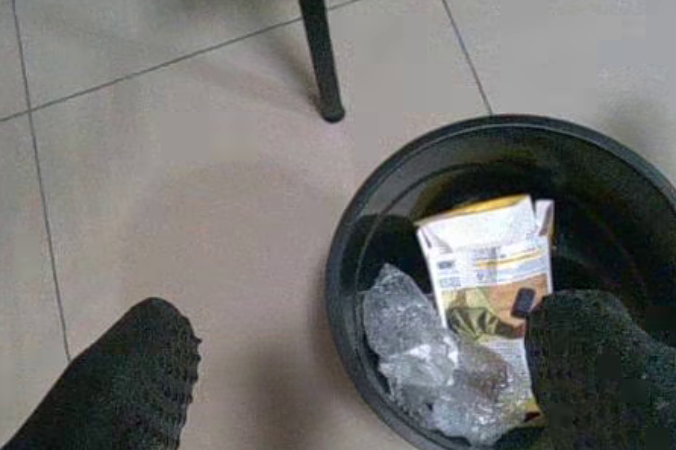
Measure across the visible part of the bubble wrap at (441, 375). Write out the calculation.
True span ≈ 16.1 cm
Endpoints: (362, 306), (504, 431)
Span in the image = √((504 - 362)² + (431 - 306)²) = 189 px
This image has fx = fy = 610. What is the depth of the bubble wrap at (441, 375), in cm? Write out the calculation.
Depth = focal length · true span / span in the image = 610 · 16.1 / 189 = 52.0 cm
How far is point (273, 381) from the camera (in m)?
0.678
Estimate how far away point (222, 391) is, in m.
0.686
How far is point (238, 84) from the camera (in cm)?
77.0
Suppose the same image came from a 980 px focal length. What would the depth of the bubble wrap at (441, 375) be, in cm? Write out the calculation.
Depth = focal length · true span / span in the image = 980 · 16.1 / 189 = 83.5 cm
